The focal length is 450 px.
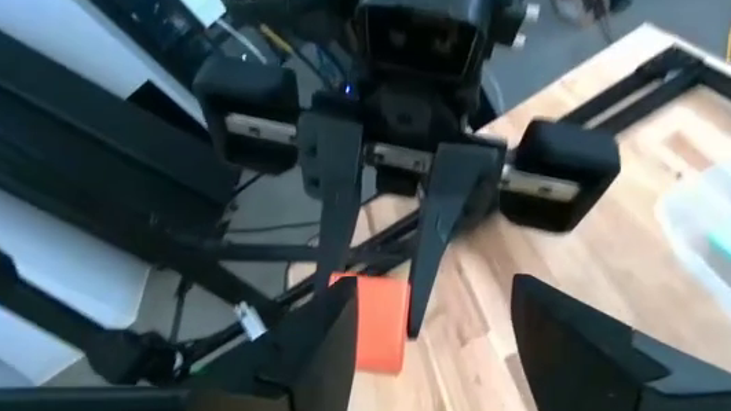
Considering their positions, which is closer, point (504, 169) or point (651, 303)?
point (504, 169)

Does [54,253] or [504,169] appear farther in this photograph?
[54,253]

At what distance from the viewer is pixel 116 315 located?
304.0cm

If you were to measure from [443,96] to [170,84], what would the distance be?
3.304 m

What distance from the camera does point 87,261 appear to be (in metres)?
3.096

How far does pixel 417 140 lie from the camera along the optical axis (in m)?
0.208

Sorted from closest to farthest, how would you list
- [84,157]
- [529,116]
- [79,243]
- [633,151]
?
1. [633,151]
2. [529,116]
3. [84,157]
4. [79,243]

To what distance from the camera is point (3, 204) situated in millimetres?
2844

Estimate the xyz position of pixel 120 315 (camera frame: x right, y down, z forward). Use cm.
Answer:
(-163.0, 73.9, 307.0)

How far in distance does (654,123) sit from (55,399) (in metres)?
0.702

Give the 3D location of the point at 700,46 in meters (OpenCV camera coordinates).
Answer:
(1.361, -0.651, 1.714)

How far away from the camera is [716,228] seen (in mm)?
438

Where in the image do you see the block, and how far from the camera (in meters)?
(379, 325), 0.164 meters

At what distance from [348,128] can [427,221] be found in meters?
0.057

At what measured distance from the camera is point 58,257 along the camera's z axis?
294.5 centimetres

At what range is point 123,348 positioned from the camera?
2.391 ft

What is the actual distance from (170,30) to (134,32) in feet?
0.679

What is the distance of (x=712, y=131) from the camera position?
0.526 meters
